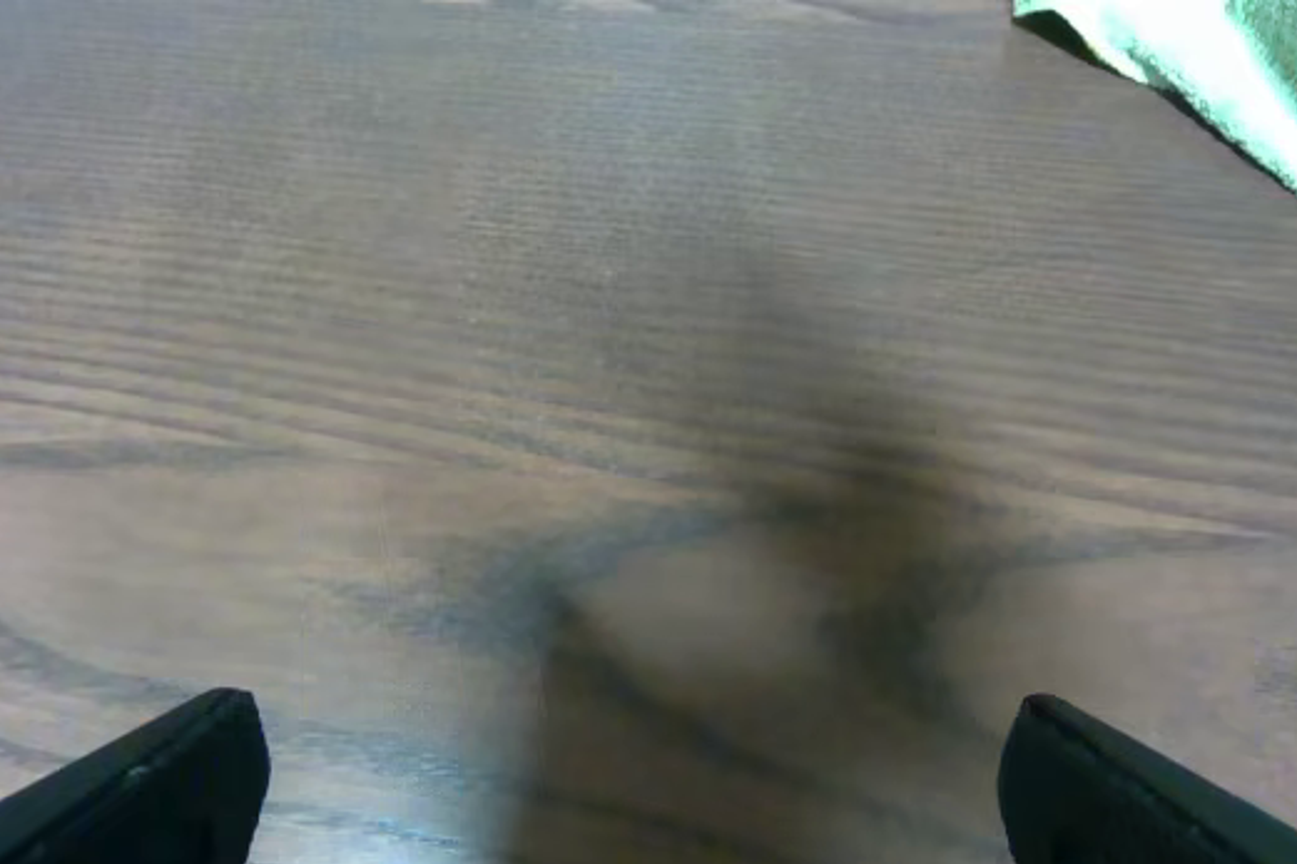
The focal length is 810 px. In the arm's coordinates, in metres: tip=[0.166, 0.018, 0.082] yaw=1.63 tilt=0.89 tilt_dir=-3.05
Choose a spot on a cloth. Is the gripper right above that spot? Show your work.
Cloth: pixel (1290, 70)
Going straight down, the gripper lands at: (629, 775)
Gap right in the image ≈ 0.195 m
Gap up in the image ≈ 0.195 m
Image right, in the arm's axes = (cos(yaw), sin(yaw)) = (cos(1.63), sin(1.63)) = (-0.059, 0.998)
Image up, in the arm's axes = (-sin(yaw), cos(yaw)) = (-0.998, -0.059)
Move = gap right × image right + gap up × image up = 0.195 × (-0.059, 0.998) + 0.195 × (-0.998, -0.059) = (-0.206, 0.183) m
Goal = tip + move = (0.166, 0.018) + (-0.206, 0.183) = (-0.040, 0.201) m
Length of the move = √((-0.206)² + 0.183²) = 0.276 m
Lined up (within 0.02 m)? 0.276 ≥ 0.02, so no
